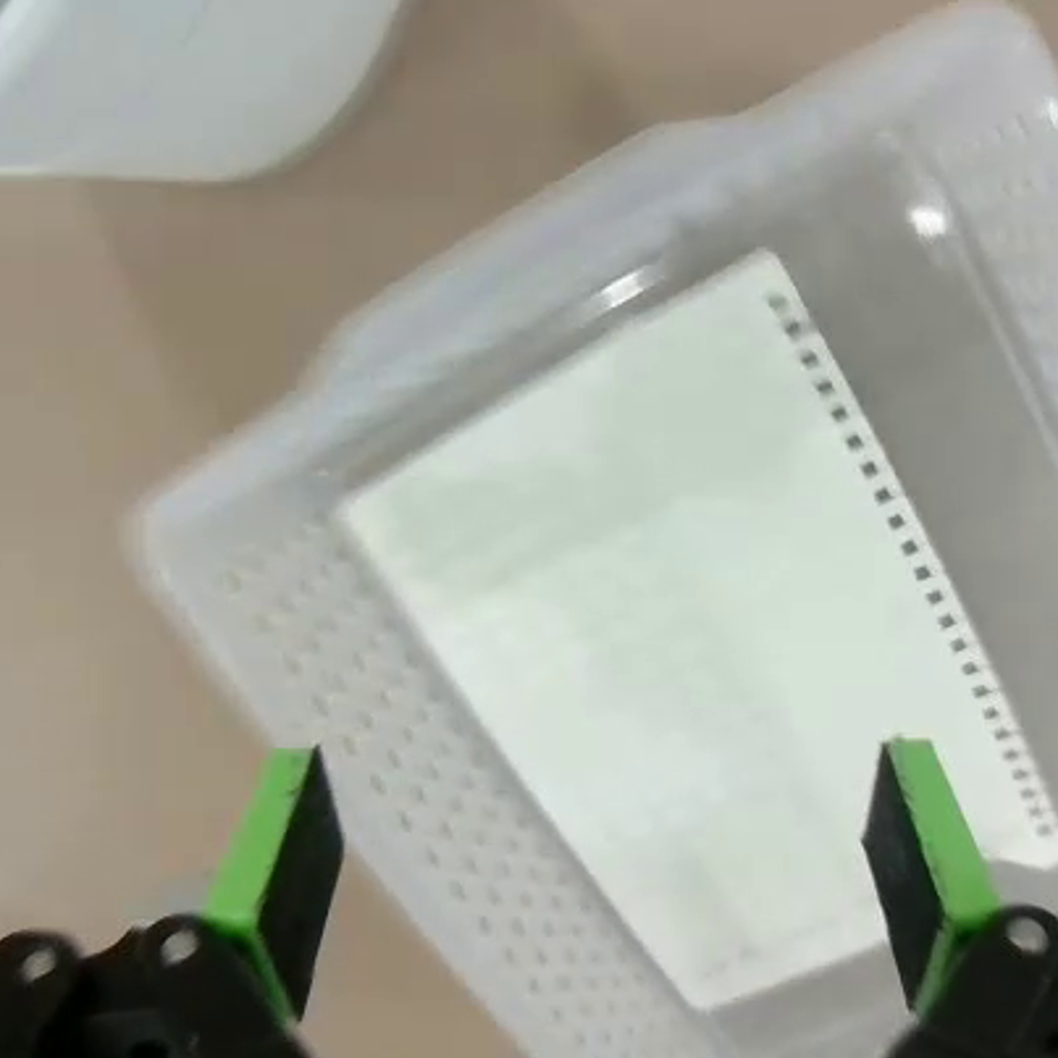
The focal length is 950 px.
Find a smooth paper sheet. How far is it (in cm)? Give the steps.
Pixel: (702, 607)
Edge pixels: (512, 771), (929, 544)
Span in pixels = sqrt((929 - 512)^2 + (771 - 544)^2) = 475 px
True span ≈ 13.8 cm
Depth = focal length * true span / span in pixels = 950 * 13.8 / 475 = 27.6 cm
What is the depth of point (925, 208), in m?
0.23
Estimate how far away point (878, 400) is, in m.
0.24
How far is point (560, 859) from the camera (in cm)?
28.9
